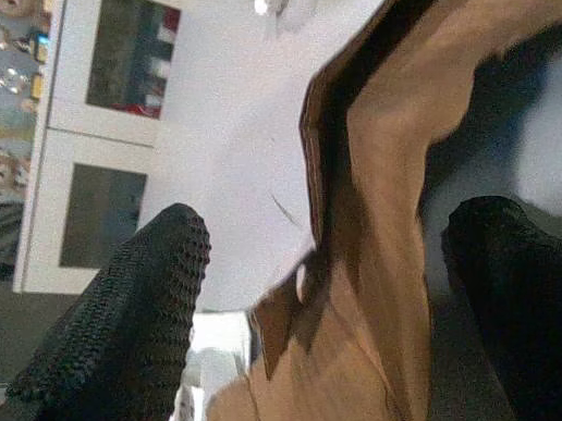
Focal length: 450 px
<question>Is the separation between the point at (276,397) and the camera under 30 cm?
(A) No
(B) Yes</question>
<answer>B</answer>
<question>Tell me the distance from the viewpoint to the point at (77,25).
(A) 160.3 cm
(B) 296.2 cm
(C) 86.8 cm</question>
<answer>C</answer>
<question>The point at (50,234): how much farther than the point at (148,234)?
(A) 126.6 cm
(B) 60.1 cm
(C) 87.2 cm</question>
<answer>C</answer>
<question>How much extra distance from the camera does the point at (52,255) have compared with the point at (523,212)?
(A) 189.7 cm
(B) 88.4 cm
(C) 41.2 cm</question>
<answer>B</answer>
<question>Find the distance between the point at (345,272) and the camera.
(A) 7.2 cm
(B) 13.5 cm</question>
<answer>B</answer>
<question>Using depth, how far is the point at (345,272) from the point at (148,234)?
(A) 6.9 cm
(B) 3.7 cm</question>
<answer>A</answer>
